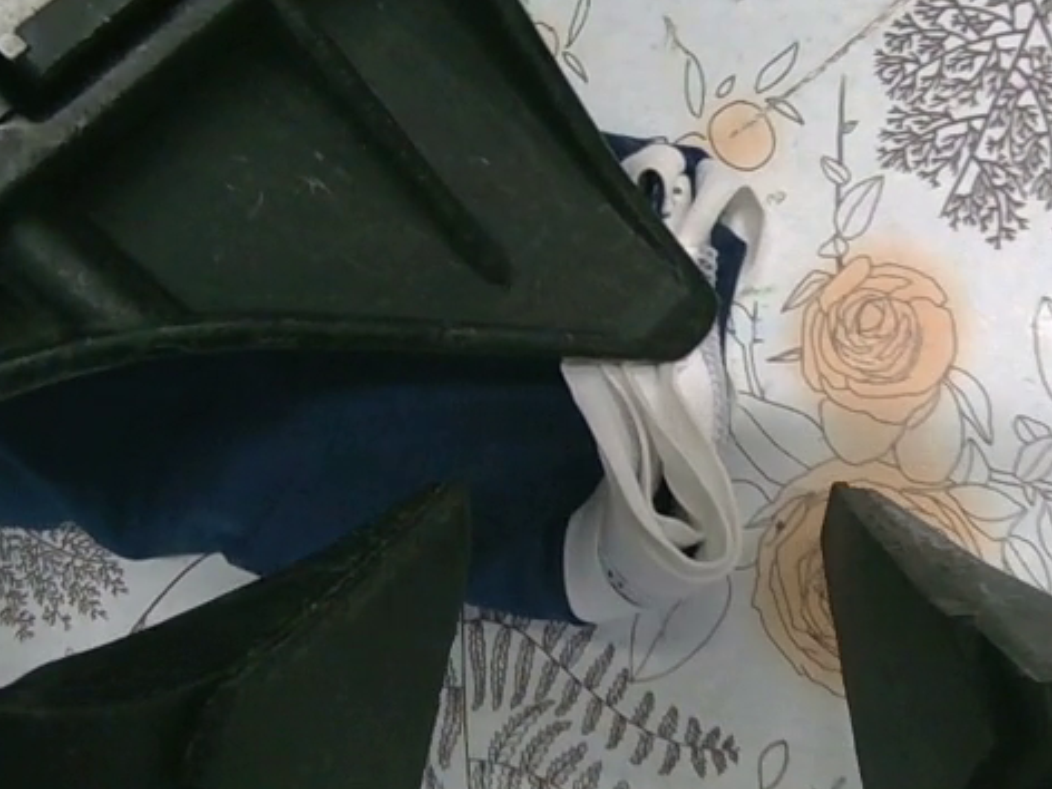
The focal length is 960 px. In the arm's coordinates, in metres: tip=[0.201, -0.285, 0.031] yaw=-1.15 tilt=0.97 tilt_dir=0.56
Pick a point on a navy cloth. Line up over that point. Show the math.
Navy cloth: pixel (235, 458)
Where the gripper would land: (638, 511)
Error right in the image ≈ -0.071 m
Error up in the image ≈ 0.008 m
Image right, in the arm's axes = (cos(yaw), sin(yaw)) = (cos(-1.15), sin(-1.15)) = (0.408, -0.913)
Image up, in the arm's axes = (-sin(yaw), cos(yaw)) = (0.913, 0.408)
Move = error right × image right + error up × image up = -0.071 × (0.408, -0.913) + 0.008 × (0.913, 0.408) = (-0.022, 0.068) m
Target = tip + move = (0.201, -0.285) + (-0.022, 0.068) = (0.179, -0.217) m
Length of the move = √((-0.022)² + 0.068²) = 0.071 m
Lined up before moving (within 0.02 m)? 0.071 ≥ 0.02, so no
